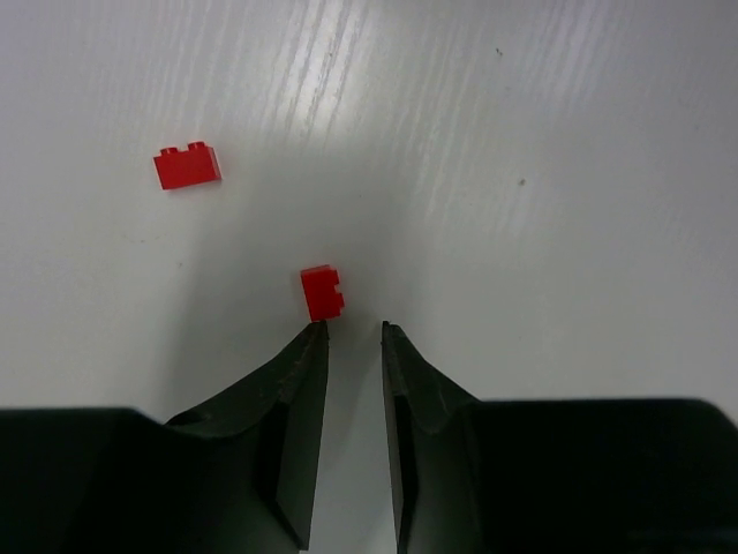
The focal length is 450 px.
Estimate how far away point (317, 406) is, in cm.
13.2
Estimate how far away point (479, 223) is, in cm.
14.9
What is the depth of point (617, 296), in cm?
16.2
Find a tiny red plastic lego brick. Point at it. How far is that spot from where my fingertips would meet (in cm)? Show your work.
Where the fingertips would meet: pixel (352, 334), depth ≈ 14.9 cm
Tiny red plastic lego brick: pixel (193, 166), depth ≈ 12.8 cm
Ahead = object depth - fingertip depth = 12.8 - 14.9 = -2.1 cm
Right of the fingertips ≈ -4.4 cm
Down from the fingertips ≈ -5.0 cm
Straight-line distance = sqrt(ahead^2 + right^2 + down^2) = sqrt((-2.1)^2 + (-4.4)^2 + (-5.0)^2) = 7.0 cm
